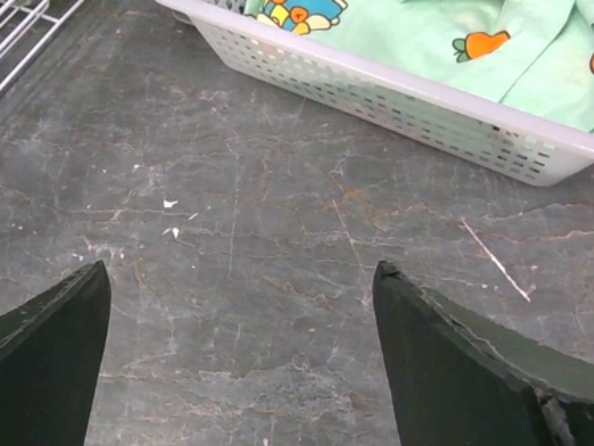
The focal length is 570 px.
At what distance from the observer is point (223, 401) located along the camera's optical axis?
35.8 centimetres

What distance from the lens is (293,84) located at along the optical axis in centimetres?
43.7

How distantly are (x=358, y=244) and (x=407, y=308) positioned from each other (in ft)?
0.92

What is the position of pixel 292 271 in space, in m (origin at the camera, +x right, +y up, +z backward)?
(-0.004, -0.033, -0.395)

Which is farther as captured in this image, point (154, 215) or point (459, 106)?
point (154, 215)

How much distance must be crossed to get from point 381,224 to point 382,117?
7.7cm

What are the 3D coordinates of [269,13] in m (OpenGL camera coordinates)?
(-0.023, 0.176, -0.478)

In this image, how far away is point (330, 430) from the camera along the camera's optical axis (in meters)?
0.35

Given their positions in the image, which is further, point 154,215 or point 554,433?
point 154,215

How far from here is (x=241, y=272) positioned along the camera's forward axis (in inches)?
15.63

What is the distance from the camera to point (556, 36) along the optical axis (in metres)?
0.40

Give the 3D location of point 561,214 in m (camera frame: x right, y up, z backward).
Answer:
(0.177, 0.006, -0.401)

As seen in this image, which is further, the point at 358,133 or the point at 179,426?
the point at 358,133

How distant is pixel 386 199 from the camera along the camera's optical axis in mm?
416

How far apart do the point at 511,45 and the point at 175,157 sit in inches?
10.10

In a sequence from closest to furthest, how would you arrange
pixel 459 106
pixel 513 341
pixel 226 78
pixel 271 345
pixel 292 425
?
1. pixel 513 341
2. pixel 459 106
3. pixel 292 425
4. pixel 271 345
5. pixel 226 78

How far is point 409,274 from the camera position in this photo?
15.31 inches

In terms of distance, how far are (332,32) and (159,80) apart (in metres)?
0.15

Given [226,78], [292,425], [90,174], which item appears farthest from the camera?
[226,78]

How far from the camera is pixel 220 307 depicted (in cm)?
38.6

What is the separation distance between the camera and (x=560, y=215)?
1.317 feet

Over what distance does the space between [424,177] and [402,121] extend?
0.04 metres

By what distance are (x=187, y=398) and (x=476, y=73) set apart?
0.29 m
